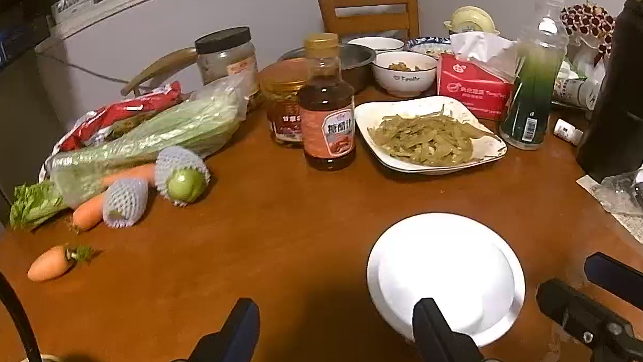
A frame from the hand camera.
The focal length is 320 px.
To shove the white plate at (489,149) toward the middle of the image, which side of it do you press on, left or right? Right
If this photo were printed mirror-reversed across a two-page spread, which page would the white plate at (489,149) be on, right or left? Left
